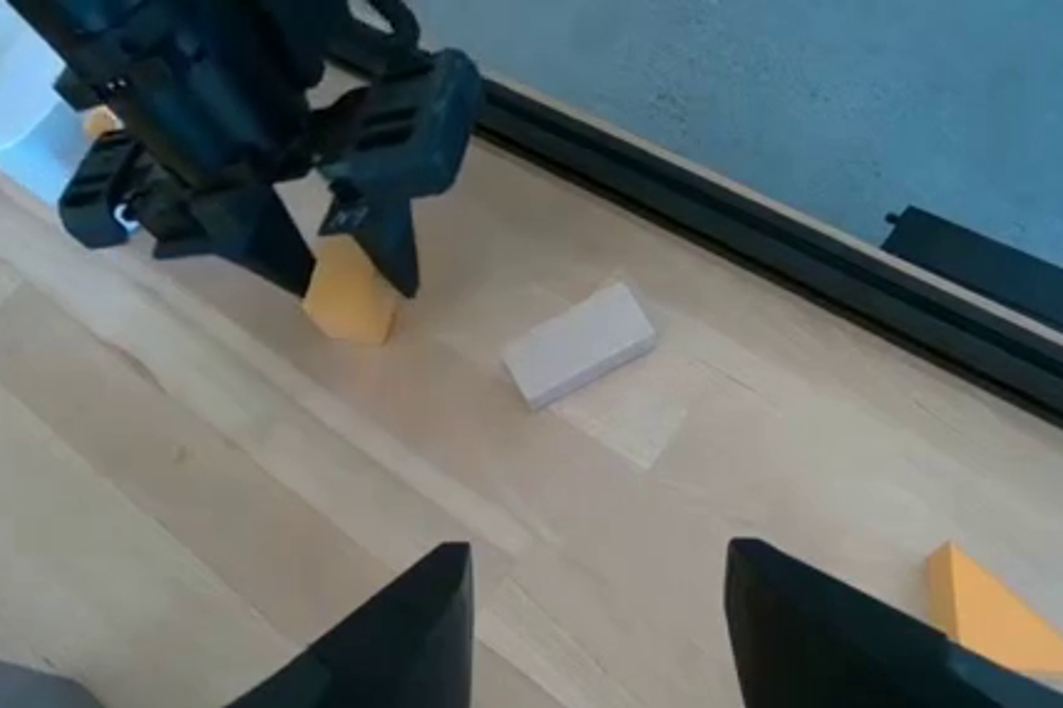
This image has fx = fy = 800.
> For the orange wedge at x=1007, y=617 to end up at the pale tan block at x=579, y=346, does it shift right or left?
left
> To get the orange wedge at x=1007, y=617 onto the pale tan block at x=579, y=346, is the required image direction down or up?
up
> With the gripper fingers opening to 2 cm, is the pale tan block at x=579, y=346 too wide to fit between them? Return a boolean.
true
